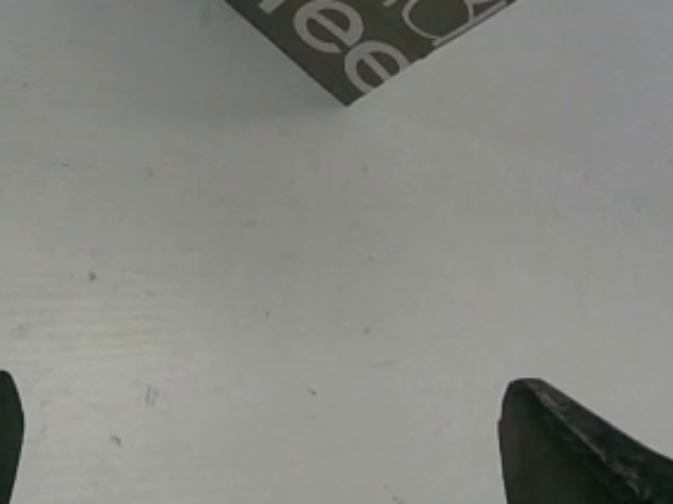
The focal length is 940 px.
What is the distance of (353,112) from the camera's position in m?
0.398

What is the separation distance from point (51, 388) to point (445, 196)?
0.199 metres

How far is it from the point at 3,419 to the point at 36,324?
6.37 inches

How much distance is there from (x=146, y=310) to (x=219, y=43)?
11.3 cm

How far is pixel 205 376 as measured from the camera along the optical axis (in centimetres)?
32.7

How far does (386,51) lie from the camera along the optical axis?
0.360 m

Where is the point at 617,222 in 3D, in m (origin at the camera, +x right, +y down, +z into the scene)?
(0.143, -0.015, 0.486)

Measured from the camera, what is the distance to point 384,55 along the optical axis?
0.363 meters

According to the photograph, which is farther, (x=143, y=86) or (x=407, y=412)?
(x=407, y=412)

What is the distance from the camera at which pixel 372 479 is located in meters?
0.358

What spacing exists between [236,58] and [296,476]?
16.3 centimetres

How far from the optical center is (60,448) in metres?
0.291

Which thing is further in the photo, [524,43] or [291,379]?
[524,43]

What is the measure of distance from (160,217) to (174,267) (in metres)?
0.019

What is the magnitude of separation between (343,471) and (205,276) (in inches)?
3.56

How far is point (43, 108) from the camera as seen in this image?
317mm

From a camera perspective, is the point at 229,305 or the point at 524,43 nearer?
the point at 229,305

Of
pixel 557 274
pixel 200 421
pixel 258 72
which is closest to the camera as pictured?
pixel 200 421

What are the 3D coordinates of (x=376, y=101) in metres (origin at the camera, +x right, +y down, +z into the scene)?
(0.017, -0.065, 0.408)

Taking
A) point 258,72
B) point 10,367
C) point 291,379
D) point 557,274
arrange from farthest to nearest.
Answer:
point 557,274
point 258,72
point 291,379
point 10,367

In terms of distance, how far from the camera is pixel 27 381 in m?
0.291

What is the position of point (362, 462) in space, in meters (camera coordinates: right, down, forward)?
(0.010, 0.081, 0.358)

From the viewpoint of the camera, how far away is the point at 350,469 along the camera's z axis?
0.354 m
